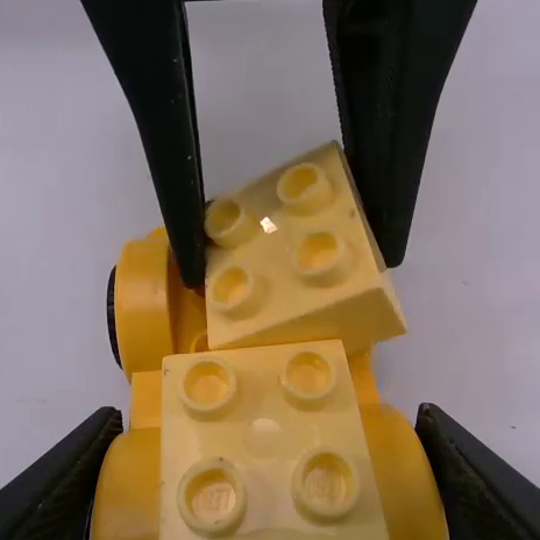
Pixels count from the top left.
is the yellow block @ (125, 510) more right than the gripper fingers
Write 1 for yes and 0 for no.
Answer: 0
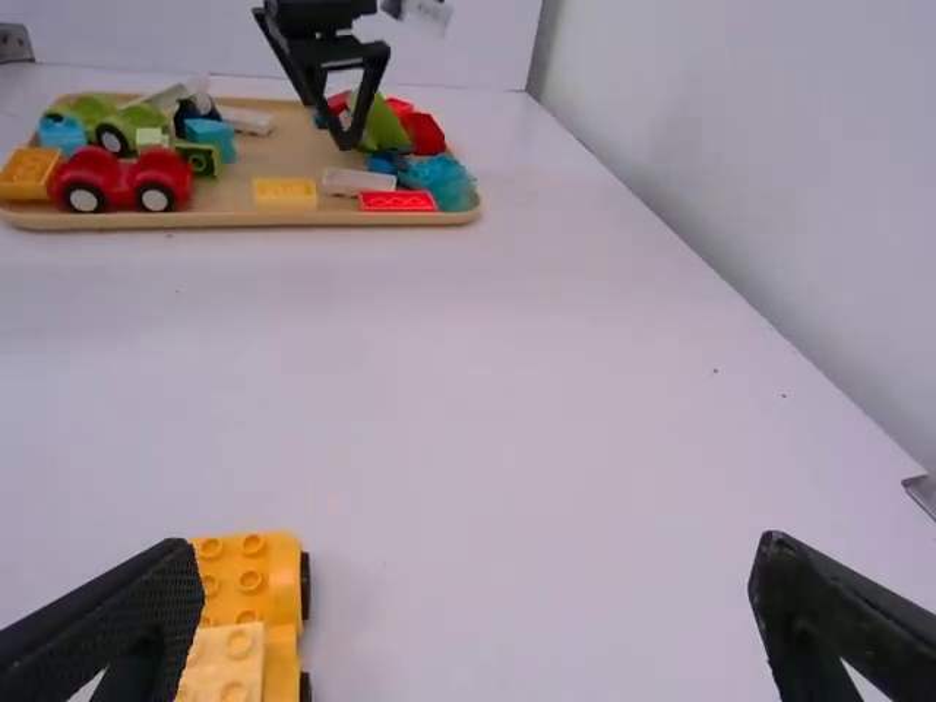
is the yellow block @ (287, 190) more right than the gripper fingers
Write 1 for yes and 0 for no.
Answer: 0
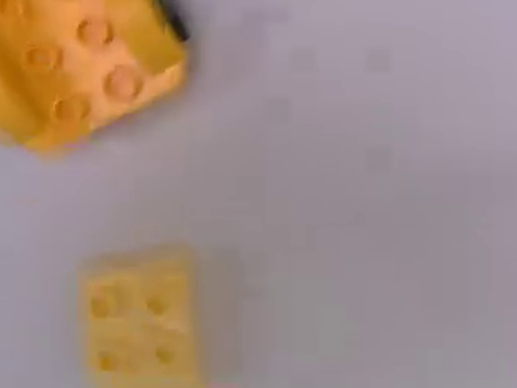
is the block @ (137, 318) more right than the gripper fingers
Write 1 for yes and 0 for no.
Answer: 0
